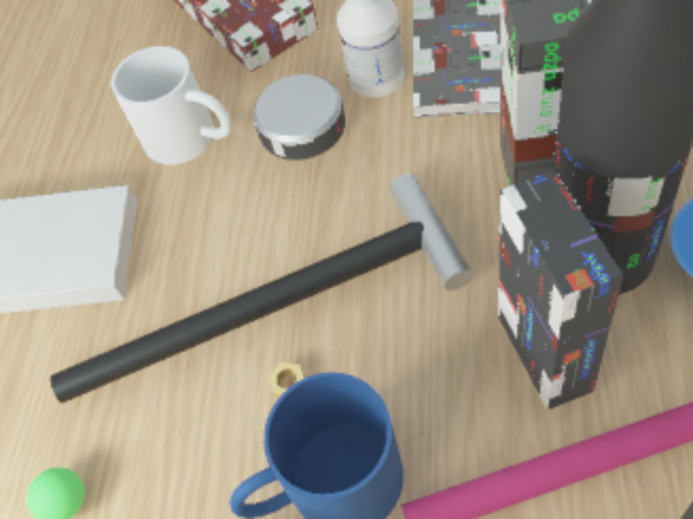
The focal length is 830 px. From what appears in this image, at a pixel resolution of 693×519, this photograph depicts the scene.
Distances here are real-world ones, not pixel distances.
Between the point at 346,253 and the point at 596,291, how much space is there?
25.2 cm

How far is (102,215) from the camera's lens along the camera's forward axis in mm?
744

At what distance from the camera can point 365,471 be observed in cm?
61.2

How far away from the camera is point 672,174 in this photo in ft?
1.77

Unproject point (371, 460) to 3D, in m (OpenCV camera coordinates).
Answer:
(0.019, 0.146, 0.616)

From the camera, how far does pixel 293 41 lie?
0.86 meters

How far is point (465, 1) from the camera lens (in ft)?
2.75

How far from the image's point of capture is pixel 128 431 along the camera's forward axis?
25.96 inches

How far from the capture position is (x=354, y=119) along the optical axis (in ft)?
2.61

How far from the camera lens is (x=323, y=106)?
30.03 inches

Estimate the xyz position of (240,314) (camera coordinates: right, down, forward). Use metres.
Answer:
(-0.085, 0.044, 0.674)

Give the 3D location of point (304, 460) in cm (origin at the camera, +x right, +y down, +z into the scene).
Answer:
(-3.1, 14.8, 62.3)

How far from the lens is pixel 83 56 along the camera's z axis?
898 mm
